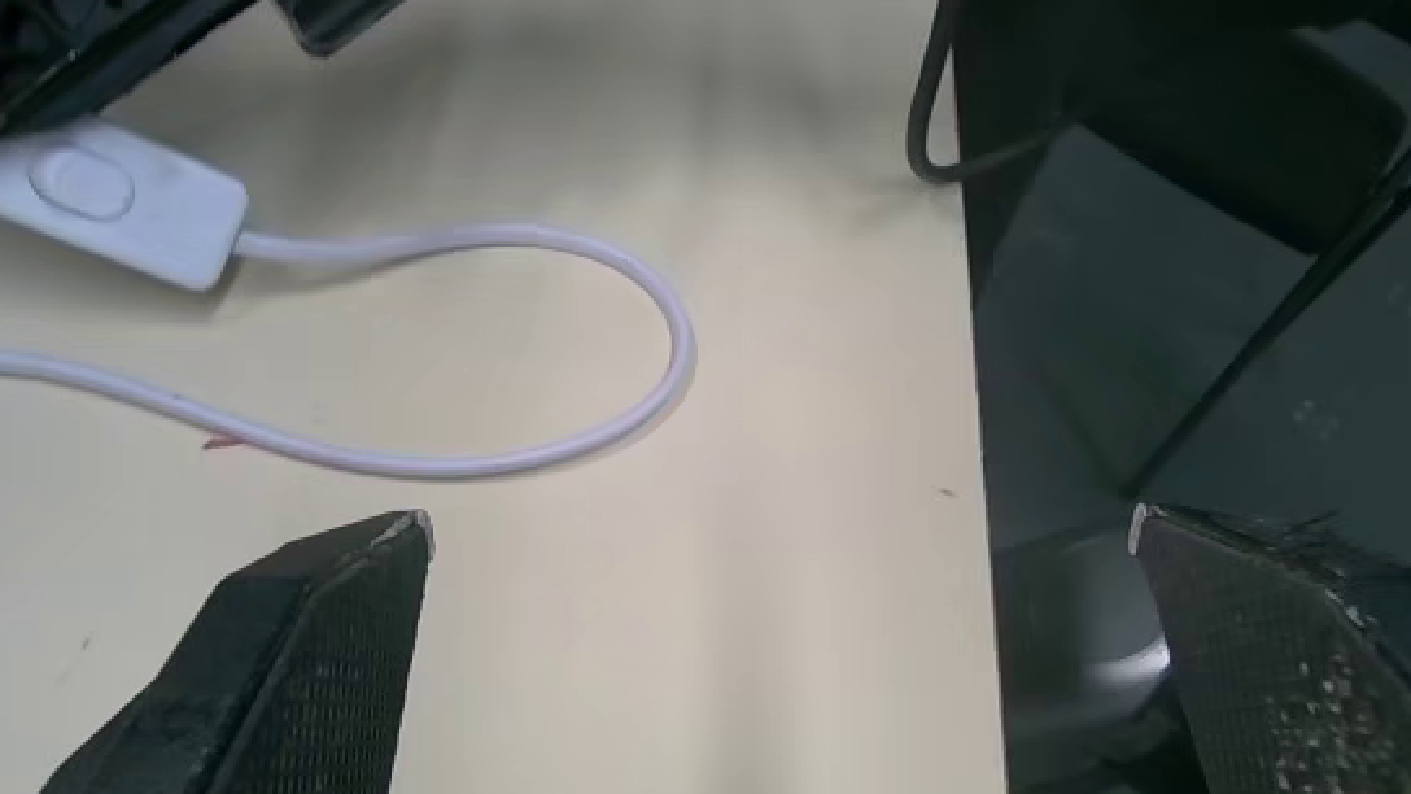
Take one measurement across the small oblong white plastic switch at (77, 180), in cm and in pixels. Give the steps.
Real size ≈ 2.6 cm
Edge pixels: (55, 236), (101, 121)
Size in the image = sqrt((101 - 55)^2 + (236 - 121)^2) = 124 px
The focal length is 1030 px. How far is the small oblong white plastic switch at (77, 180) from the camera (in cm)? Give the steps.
Depth = focal length * real size / size in the image = 1030 * 2.6 / 124 = 21.6 cm
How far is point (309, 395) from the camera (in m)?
0.21
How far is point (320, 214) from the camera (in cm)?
24.6
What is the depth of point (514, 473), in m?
0.21
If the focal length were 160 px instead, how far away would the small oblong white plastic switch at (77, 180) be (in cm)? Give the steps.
Depth = focal length * real size / size in the image = 160 * 2.6 / 124 = 3.4 cm
